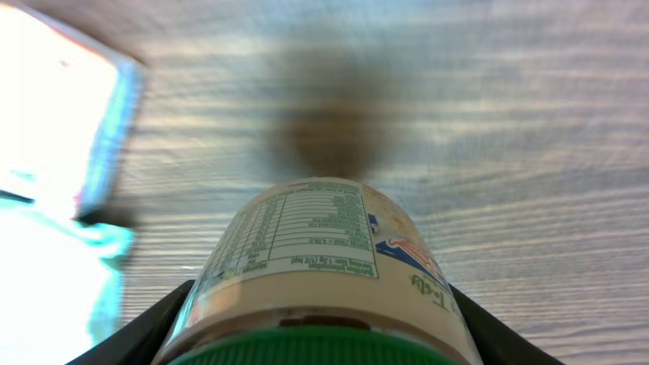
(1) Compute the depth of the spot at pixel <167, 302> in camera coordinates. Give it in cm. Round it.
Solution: Looks like 8 centimeters.
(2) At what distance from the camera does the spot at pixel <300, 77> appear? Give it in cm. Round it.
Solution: It's 14 centimeters away.
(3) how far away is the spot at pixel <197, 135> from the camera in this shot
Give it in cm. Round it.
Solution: I'd estimate 15 centimeters.
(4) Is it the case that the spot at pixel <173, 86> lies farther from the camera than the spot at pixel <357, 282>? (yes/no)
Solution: yes
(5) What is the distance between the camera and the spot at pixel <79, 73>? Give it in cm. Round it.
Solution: It's 12 centimeters away.
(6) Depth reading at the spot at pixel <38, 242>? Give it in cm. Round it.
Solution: The spot at pixel <38, 242> sits about 15 centimeters away.
